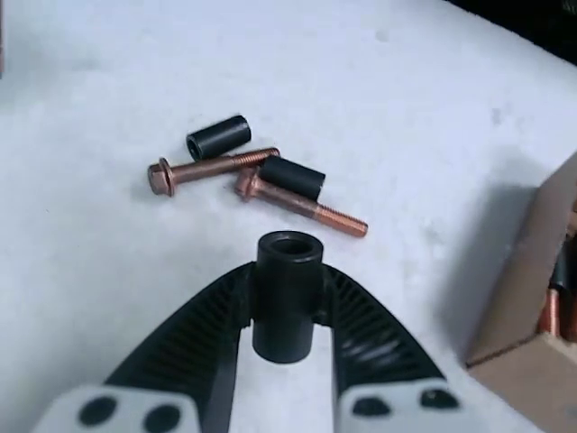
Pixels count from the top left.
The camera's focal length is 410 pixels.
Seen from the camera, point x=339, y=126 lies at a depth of 0.264 metres.
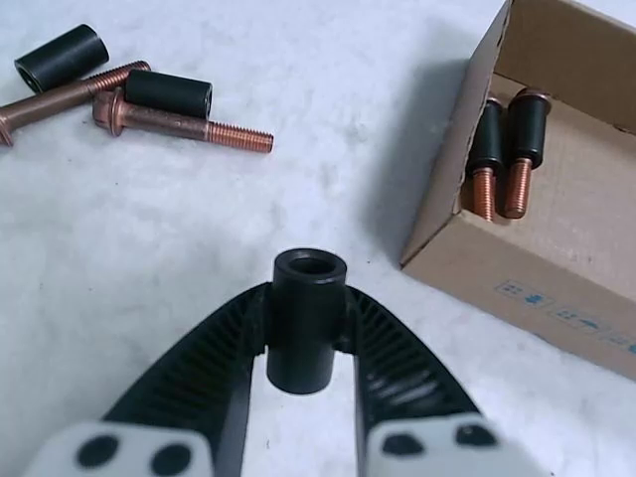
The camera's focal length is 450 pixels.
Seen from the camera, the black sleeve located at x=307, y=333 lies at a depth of 0.119 metres.
